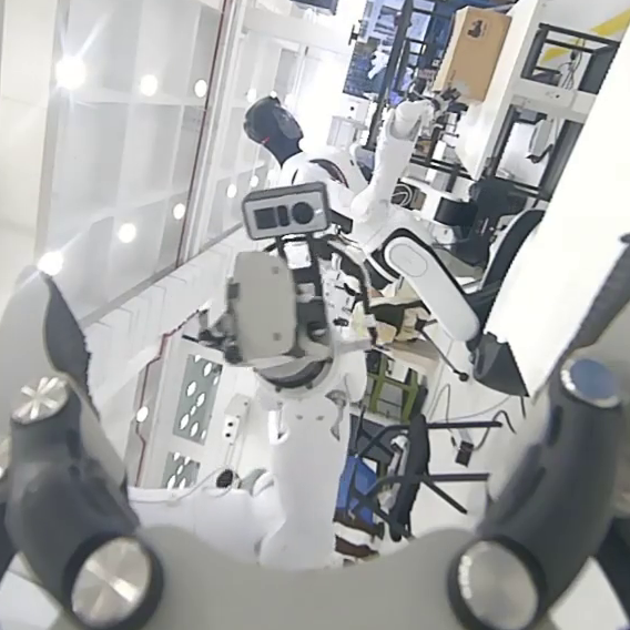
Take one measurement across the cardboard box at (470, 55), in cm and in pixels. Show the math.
Actual size ~ 28.1 cm
Edge pixels: (459, 92), (485, 9)
Size in pixels = sqrt((485 - 459)**2 + (92 - 9)**2) = 87 px
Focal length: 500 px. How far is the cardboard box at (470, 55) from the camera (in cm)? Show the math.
Distance = focal length * actual size / size in pixels = 500 * 28.1 / 87 = 161.5 cm
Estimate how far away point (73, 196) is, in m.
4.92
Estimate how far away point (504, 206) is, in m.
2.79
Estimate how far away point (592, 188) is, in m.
0.50
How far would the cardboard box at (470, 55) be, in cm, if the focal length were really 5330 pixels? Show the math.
Distance = focal length * actual size / size in pixels = 5330 * 28.1 / 87 = 1721.5 cm
